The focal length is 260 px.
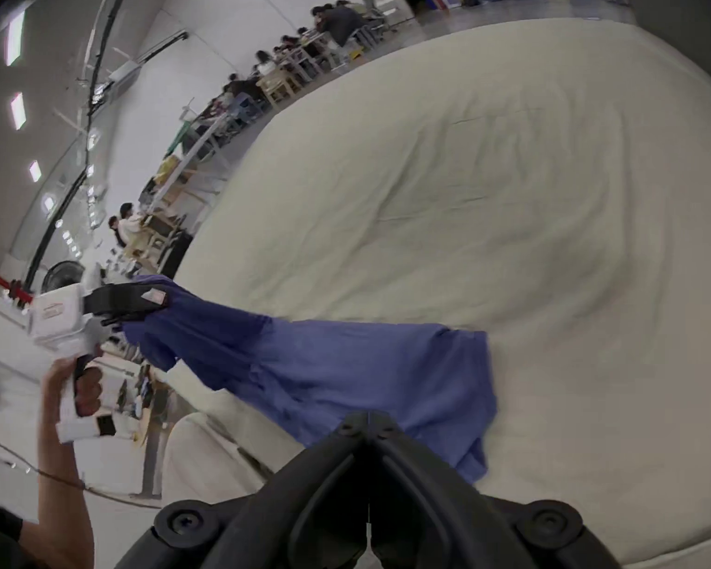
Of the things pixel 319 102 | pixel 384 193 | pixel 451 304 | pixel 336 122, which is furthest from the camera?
pixel 319 102

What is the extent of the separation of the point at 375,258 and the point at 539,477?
1.048 ft

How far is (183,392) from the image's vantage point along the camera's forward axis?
1.739 feet

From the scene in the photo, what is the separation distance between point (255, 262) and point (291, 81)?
5695 mm

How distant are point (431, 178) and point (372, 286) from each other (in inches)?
7.50

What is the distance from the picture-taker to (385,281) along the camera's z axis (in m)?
0.34

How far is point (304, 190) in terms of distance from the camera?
1.908 ft

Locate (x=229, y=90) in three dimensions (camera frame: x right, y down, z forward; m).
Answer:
(-2.760, -4.262, 4.388)

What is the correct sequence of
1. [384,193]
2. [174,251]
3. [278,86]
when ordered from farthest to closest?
1. [278,86]
2. [174,251]
3. [384,193]

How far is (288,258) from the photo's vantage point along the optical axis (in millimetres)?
486

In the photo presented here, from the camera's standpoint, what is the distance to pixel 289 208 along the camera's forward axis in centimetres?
58.4

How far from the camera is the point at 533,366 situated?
0.19 meters

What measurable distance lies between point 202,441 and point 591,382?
1.770 feet

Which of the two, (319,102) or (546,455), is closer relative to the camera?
(546,455)

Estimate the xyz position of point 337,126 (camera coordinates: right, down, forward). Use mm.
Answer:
(-55, -459, 683)

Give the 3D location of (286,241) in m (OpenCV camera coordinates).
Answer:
(-0.140, -0.087, 0.520)

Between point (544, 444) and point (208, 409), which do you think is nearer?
point (544, 444)

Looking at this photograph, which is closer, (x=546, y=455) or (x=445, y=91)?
(x=546, y=455)

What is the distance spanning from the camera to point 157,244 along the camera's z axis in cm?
324.2

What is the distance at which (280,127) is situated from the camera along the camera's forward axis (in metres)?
1.11

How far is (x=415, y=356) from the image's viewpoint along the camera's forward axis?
24.0 centimetres

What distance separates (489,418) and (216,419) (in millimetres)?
450

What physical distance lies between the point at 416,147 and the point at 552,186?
0.824ft
